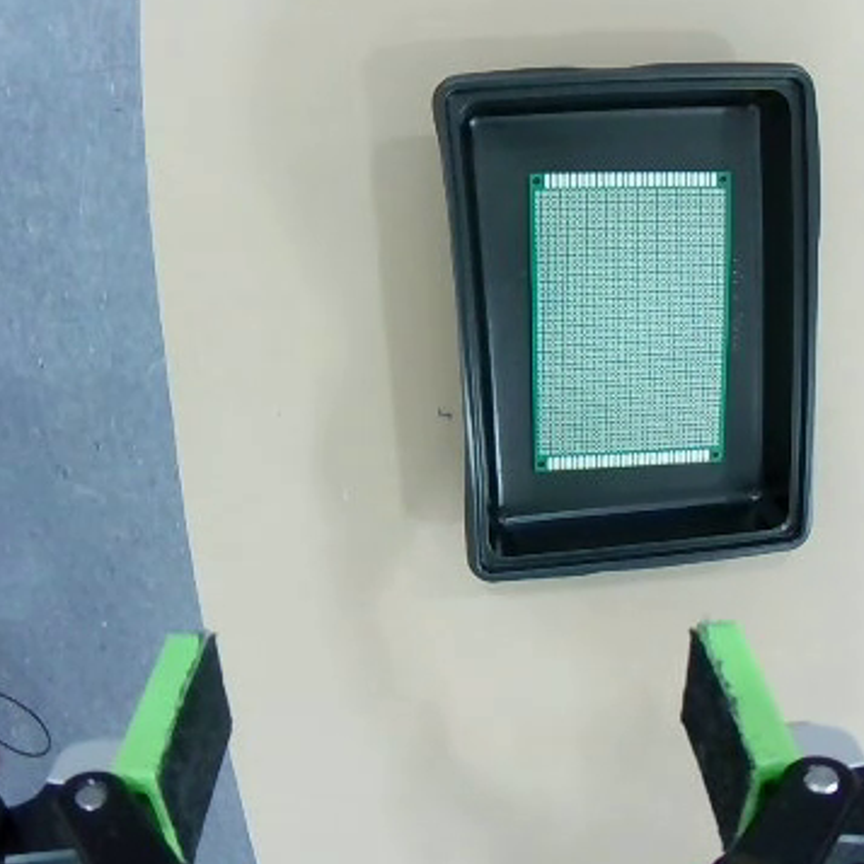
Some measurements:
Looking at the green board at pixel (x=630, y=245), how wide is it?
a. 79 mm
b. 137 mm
a
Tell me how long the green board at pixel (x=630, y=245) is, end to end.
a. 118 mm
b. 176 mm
a
